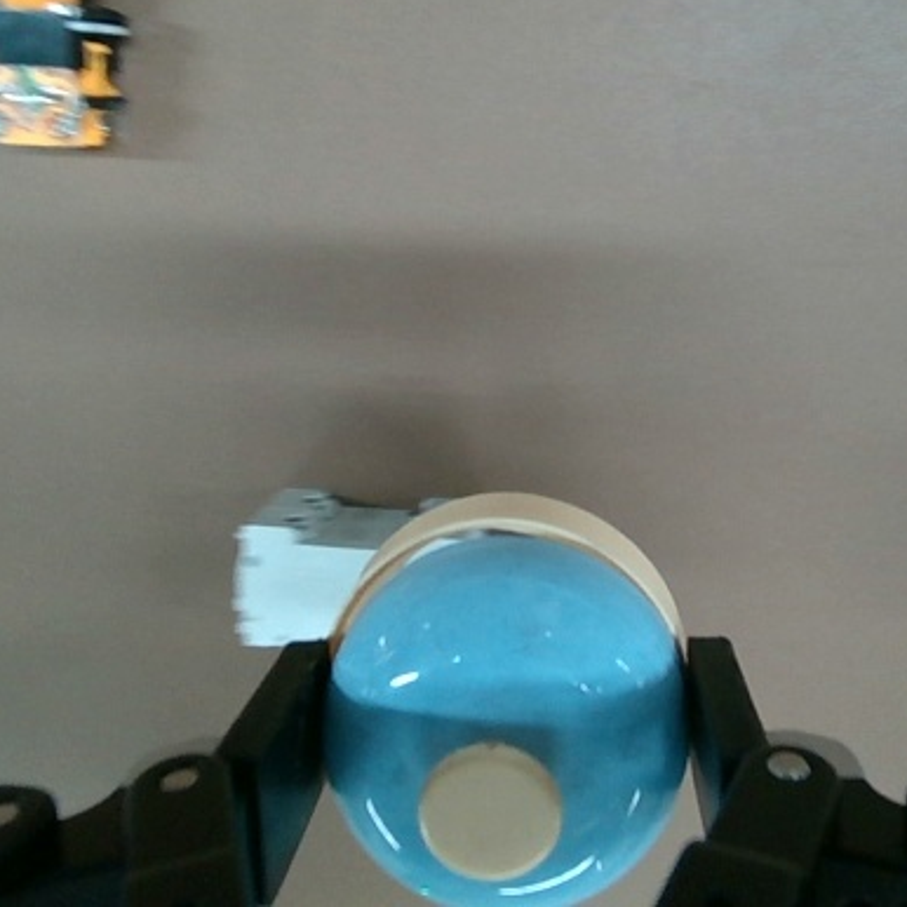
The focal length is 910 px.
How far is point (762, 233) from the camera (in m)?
0.30
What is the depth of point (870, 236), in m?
0.29
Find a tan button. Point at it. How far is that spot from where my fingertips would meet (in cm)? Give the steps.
Where the fingertips would meet: pixel (506, 677), depth ≈ 16.4 cm
Tan button: pixel (492, 802), depth ≈ 12.0 cm
Forward = object depth − fingertip depth = 12.0 − 16.4 = -4.4 cm
Right of the fingertips ≈ 0.1 cm
Down from the fingertips ≈ 0.1 cm
Straight-line distance = √(forward² + right² + down²) = √((-4.4)² + 0.1² + 0.1²) = 4.4 cm
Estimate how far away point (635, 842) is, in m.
0.13
